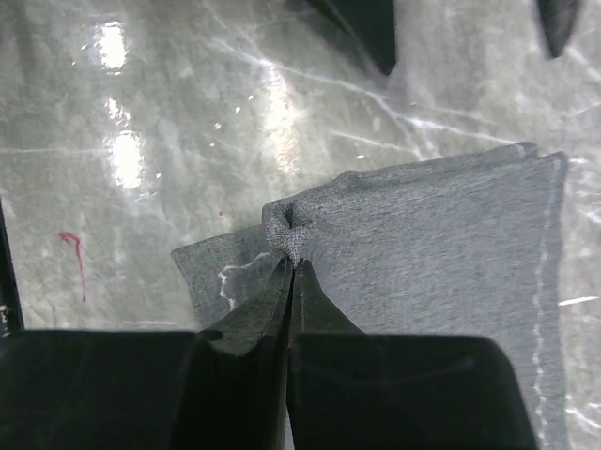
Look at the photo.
How much more remote from the camera is the surface at (543, 274) than the surface at (372, 159)? (Unit: cm) 3.6 cm
How much more remote from the camera is the surface at (435, 247) than the surface at (146, 23)? (Unit: cm) 4.5 cm
Where along the depth axis is the surface at (311, 147), counting from the camera? (Unit: cm) 22.9 cm
For this image, determine the depth of the surface at (271, 21). (Unit: cm) 21.7 cm
If I'm looking through this camera, how far away is the surface at (398, 238)? (Unit: cm) 24.1 cm
